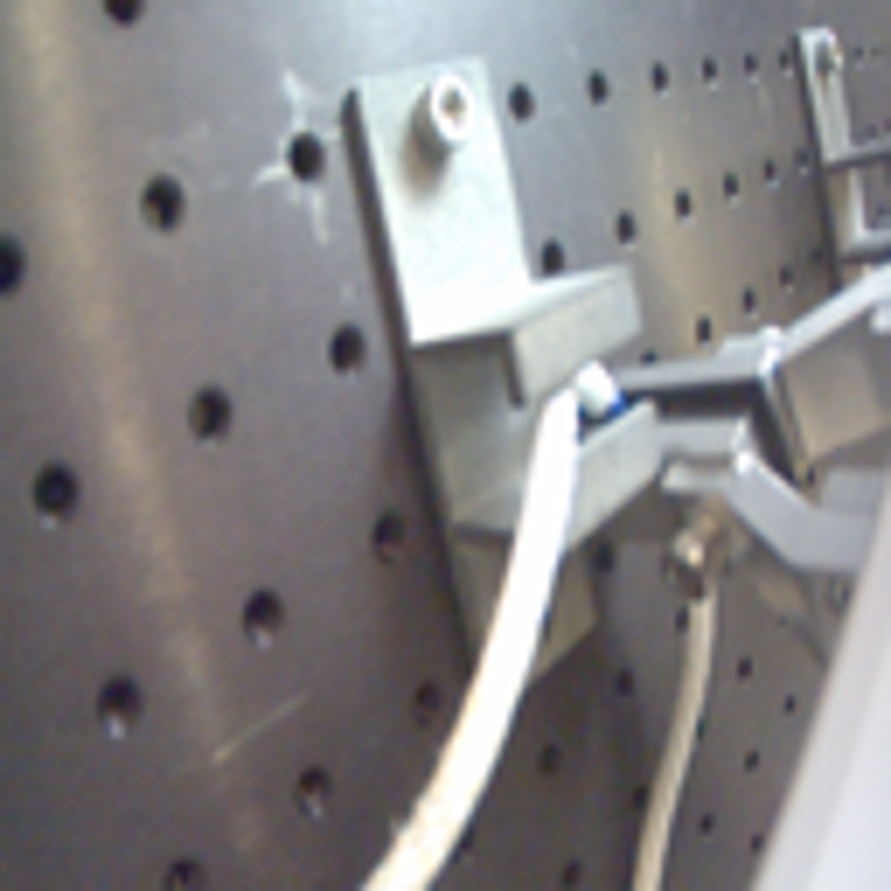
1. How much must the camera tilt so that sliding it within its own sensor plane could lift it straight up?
54 deg
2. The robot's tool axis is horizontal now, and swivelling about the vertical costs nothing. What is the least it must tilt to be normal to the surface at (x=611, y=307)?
88 deg
